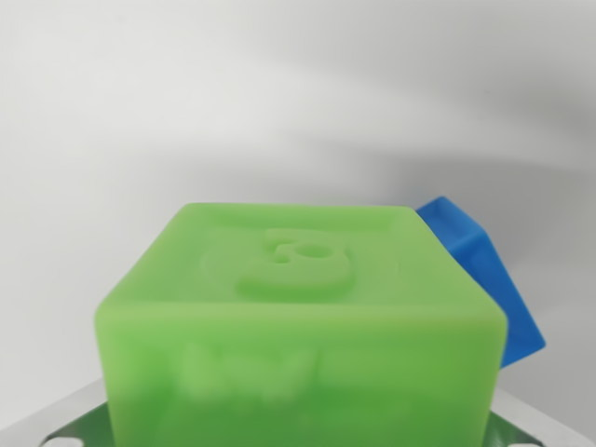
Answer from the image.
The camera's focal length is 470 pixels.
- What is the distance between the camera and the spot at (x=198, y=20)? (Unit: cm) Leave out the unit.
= 19.5
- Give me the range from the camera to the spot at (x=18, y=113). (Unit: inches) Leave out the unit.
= 8.1
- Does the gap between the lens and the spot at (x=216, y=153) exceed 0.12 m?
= Yep.
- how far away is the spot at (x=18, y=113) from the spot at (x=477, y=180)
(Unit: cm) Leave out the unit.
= 20.3
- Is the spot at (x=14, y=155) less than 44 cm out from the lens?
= Yep.
